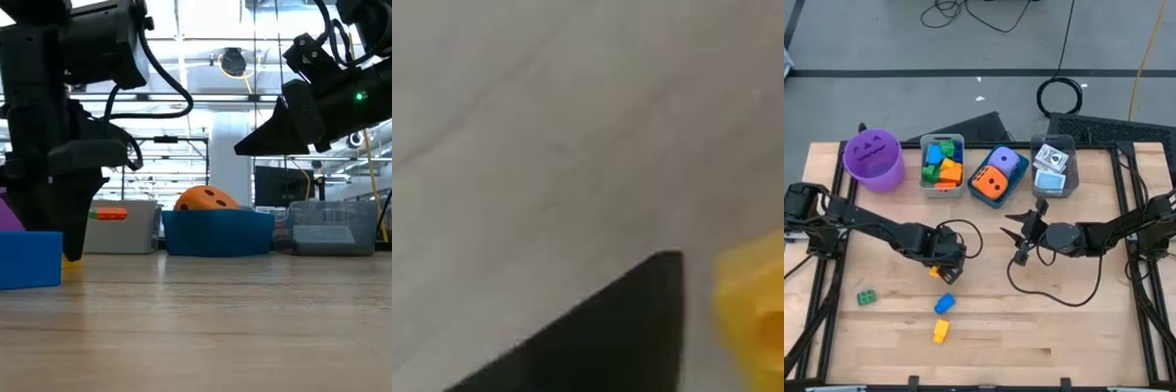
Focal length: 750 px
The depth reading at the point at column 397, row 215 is 5.0 inches.
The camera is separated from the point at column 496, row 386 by 2.8 inches.
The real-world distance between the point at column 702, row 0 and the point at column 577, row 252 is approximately 1.7 inches.
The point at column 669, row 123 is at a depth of 4.5 inches.
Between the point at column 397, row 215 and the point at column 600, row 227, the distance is 1.3 inches.
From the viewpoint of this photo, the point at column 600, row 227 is 4.7 inches away.
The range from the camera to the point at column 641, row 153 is 4.6 inches.
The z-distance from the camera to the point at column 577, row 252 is 4.8 inches.
